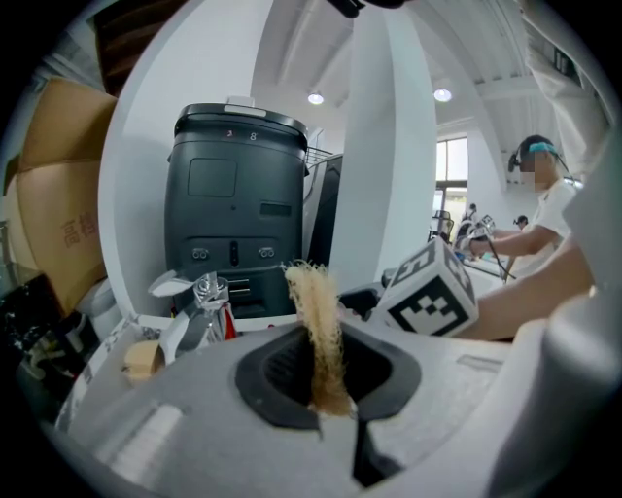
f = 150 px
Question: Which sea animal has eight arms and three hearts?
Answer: An octopus

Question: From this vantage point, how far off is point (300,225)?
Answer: 59.9 cm

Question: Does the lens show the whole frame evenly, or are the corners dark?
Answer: The corners are dark, as the fisheye view is roughly circular.

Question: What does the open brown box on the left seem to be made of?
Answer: Cardboard

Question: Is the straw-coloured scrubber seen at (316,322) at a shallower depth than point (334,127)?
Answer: yes

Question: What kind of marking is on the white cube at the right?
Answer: It has black-and-white, blocky square markers on its faces.

